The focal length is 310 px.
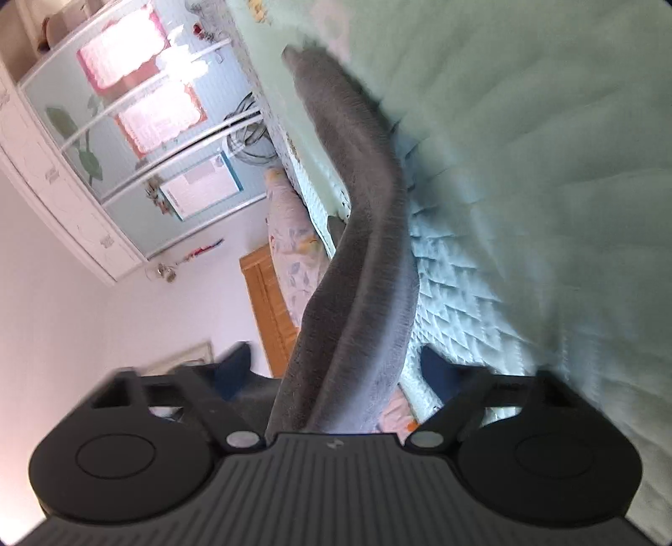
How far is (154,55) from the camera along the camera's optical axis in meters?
1.489

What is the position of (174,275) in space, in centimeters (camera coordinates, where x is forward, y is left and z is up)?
(239.5, 135.6, -0.9)

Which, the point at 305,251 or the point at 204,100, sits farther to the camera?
the point at 204,100

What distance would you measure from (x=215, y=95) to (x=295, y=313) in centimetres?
176.8

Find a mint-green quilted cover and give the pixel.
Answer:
(525,177)

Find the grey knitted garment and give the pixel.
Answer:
(361, 261)

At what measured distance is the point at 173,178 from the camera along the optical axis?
7.305 feet

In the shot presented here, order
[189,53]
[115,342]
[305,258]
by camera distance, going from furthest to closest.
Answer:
[115,342] > [189,53] > [305,258]

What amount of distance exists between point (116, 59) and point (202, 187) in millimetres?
1342

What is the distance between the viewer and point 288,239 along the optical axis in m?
1.312

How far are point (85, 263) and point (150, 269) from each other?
0.796m

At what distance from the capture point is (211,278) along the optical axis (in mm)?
2255

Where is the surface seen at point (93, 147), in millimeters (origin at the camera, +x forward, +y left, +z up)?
(1726, 1871, 979)

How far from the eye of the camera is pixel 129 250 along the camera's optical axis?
8.064 ft

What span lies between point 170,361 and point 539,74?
229.1cm

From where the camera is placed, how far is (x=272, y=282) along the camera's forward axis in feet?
6.149

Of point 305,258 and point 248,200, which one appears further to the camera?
point 248,200

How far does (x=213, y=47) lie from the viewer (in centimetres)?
163.9

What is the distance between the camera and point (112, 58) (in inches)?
52.64
